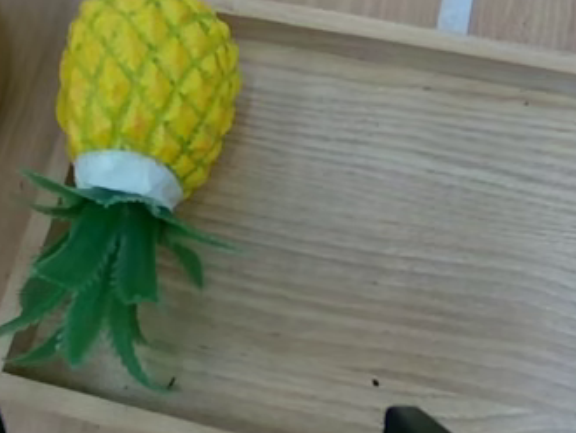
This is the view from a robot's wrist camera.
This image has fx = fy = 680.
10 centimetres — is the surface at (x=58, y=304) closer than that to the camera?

No

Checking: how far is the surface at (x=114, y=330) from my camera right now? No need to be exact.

20 centimetres

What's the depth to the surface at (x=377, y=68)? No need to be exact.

26 centimetres

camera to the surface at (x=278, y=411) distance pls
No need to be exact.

22 centimetres

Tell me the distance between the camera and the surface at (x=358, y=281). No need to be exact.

23 centimetres

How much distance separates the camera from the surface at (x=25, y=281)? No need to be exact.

22 centimetres

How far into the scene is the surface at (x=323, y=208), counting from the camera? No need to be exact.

24 centimetres

